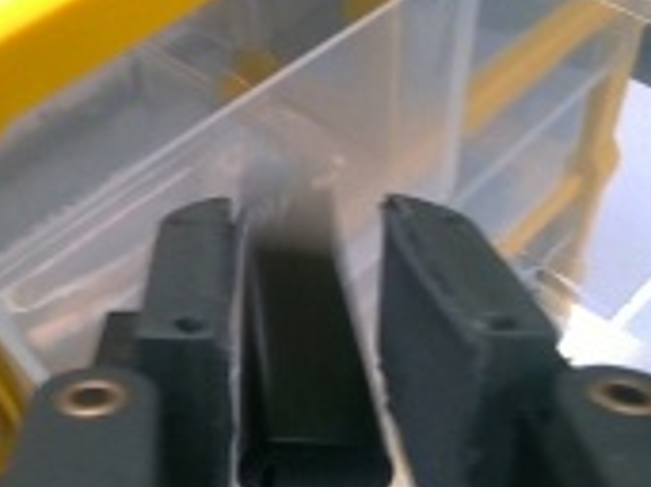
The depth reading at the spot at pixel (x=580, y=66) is 0.164 m.
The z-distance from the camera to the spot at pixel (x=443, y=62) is 0.177 m.
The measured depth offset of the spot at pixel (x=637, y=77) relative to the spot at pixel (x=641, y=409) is 0.084 m.
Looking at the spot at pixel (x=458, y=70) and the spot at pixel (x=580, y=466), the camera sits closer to the spot at pixel (x=580, y=466).
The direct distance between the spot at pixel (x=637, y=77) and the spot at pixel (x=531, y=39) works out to 0.022 m.
